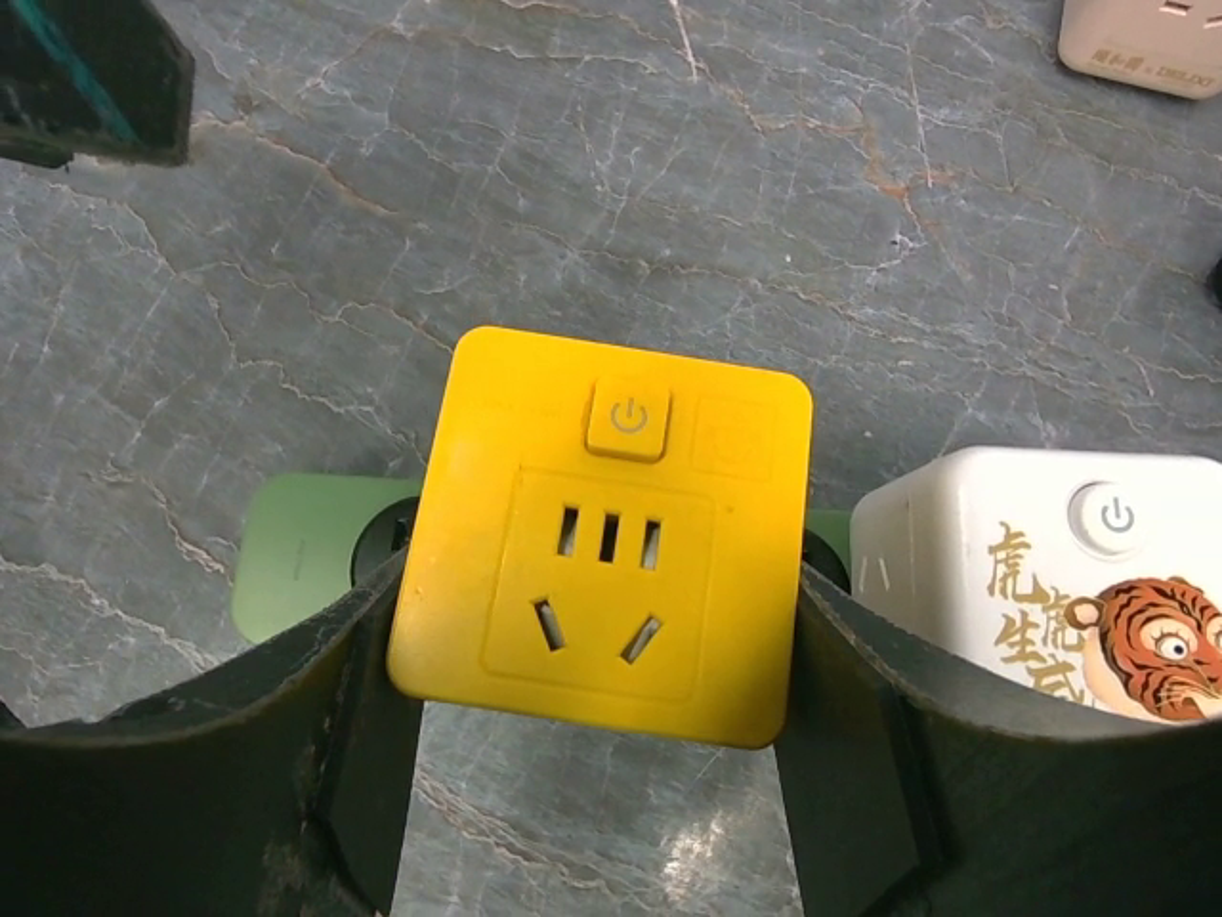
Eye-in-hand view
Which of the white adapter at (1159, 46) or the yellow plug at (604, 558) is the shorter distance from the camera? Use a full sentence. Between the white adapter at (1159, 46) and the yellow plug at (604, 558), the one that comes first in depth is the yellow plug.
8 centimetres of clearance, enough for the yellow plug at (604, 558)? yes
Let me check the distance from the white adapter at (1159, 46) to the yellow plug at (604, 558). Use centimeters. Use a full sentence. From the white adapter at (1159, 46) to the yellow plug at (604, 558) it is 26.8 centimetres.
